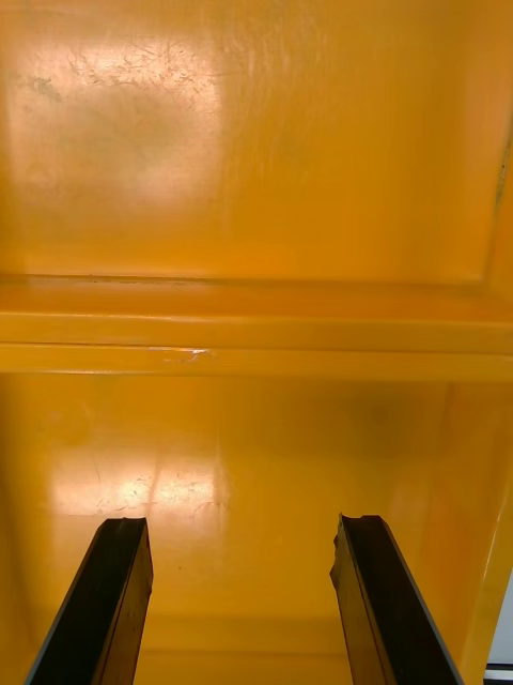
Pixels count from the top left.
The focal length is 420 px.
How far is point <35, 473> from me, looking through this camera? Answer in a sentence.

The range from the camera to point <35, 473> is 28.8 centimetres.

What distance is there between point <99, 160> and point <33, 191>? Answer in a sentence.

Going straight from point <99, 160> to point <33, 191> covers 4.2 centimetres.

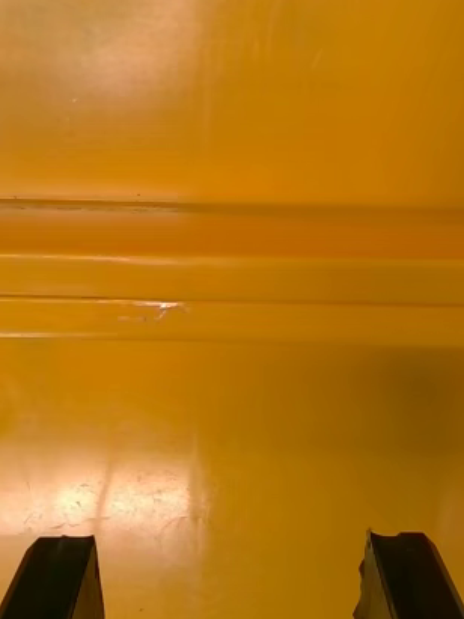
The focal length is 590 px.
How far is point <434, 521> from me, looking through this camera? Answer in a sentence.

The range from the camera to point <434, 521> is 30.0 centimetres.

What distance is there between point <434, 521> and point <65, 173>? Answer in a sentence.

Going straight from point <434, 521> to point <65, 173> covers 24.2 centimetres.

